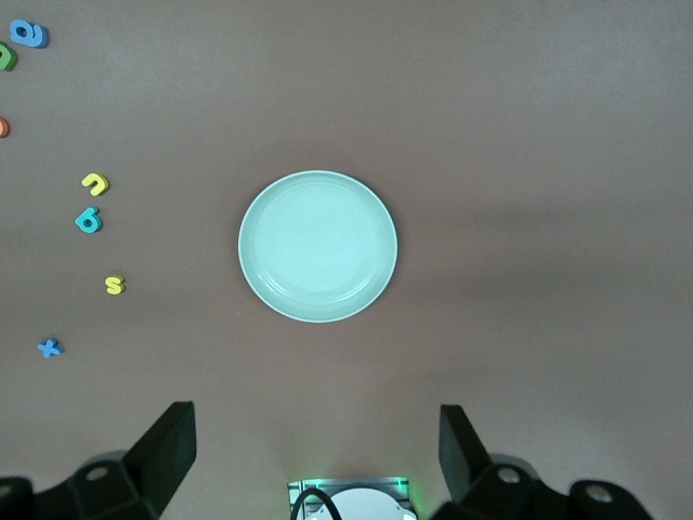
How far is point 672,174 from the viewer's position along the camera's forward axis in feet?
1.747

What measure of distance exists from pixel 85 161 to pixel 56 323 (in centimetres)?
23.5

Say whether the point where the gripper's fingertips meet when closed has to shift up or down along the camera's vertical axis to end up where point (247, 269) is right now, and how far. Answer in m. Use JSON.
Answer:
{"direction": "up", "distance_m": 0.050}

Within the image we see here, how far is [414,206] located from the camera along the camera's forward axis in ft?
1.763

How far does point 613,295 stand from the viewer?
1.918 ft

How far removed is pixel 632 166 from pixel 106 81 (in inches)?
25.56

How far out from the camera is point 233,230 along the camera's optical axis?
21.32 inches

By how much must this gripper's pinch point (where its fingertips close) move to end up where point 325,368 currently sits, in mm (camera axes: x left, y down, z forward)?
(24, 97, 449)

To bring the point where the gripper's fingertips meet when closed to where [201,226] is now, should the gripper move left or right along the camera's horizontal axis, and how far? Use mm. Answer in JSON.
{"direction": "left", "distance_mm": 179}

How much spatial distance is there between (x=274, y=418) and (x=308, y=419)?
51mm

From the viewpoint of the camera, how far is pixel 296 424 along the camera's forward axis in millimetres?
643

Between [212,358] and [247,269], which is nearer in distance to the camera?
[247,269]

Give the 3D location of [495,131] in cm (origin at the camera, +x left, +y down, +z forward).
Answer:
(-17.9, -15.9, 51.0)

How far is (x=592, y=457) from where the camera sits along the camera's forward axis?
0.679 meters

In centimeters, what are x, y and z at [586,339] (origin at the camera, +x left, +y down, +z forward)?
(-34.6, 11.4, 60.7)

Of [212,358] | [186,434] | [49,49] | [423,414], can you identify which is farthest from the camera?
[423,414]

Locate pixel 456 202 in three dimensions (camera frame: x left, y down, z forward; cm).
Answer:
(-13.7, -7.6, 53.7)

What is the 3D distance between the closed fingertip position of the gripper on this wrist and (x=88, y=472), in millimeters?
81

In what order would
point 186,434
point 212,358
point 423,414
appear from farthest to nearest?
point 423,414, point 212,358, point 186,434

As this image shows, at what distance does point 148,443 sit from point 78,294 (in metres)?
0.542

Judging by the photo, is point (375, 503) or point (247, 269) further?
point (375, 503)

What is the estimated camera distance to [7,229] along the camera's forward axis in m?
0.533

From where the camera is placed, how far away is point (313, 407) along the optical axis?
634 mm

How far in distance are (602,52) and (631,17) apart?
4.4cm

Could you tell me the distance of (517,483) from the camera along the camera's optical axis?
0.101 meters

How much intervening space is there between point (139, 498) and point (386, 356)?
522mm

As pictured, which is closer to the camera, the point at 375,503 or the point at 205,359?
the point at 205,359
